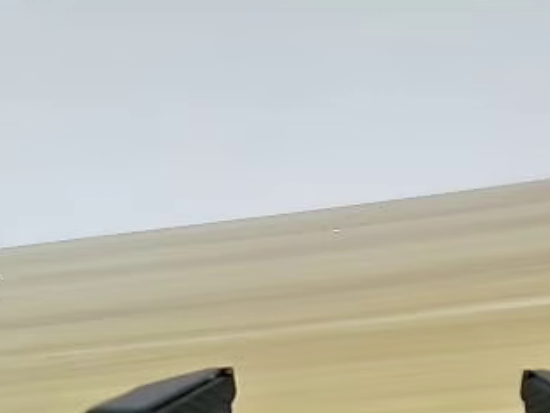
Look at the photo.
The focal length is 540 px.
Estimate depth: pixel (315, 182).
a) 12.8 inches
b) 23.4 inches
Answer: b
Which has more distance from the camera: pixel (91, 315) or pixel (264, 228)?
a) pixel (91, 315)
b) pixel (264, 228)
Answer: b
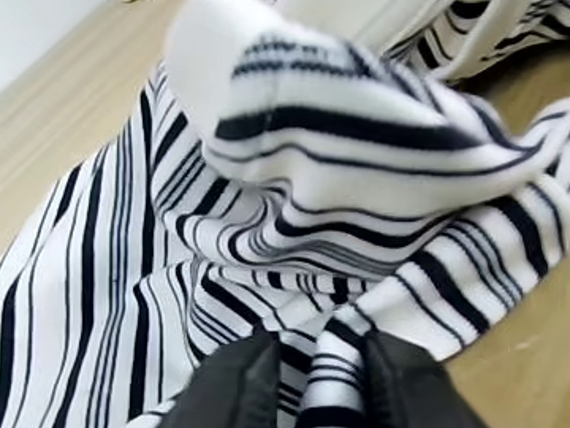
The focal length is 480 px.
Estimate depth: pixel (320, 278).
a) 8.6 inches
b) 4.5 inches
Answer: b
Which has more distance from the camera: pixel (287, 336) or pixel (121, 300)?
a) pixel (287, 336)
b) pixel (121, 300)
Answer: b
